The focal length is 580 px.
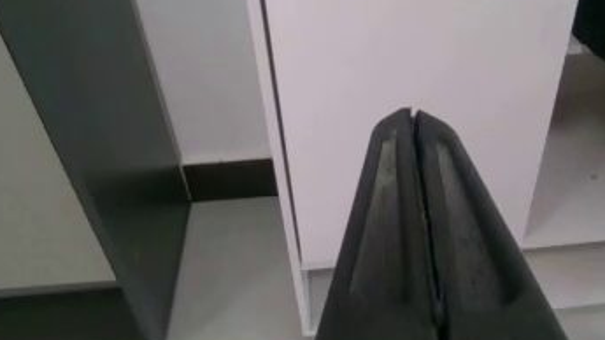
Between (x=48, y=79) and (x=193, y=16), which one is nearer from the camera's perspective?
(x=48, y=79)

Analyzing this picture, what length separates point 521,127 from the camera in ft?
1.70

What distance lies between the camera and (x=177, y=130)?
0.85 meters

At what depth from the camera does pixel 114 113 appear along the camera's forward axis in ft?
2.10

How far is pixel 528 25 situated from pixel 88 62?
41.1 centimetres

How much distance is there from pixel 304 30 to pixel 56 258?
356 millimetres

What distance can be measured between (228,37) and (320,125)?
0.982ft

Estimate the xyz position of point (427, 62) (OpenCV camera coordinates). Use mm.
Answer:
(105, -91, 470)

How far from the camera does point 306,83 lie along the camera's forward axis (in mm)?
481

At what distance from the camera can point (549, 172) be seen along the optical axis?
700mm

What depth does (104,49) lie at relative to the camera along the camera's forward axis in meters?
0.62

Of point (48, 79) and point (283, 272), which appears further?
point (283, 272)

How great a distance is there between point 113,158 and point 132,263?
11.7cm

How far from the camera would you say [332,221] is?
23.20 inches

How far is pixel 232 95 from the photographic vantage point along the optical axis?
2.663ft

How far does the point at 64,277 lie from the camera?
0.63m

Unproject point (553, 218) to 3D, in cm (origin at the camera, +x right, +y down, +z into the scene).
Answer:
(29.5, 5.7, 64.5)

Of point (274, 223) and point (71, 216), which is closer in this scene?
point (71, 216)

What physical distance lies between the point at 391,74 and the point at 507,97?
0.362 ft

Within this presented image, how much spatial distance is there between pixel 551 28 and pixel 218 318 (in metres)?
0.53

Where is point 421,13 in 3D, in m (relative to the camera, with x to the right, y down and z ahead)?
(0.094, -0.124, 0.440)
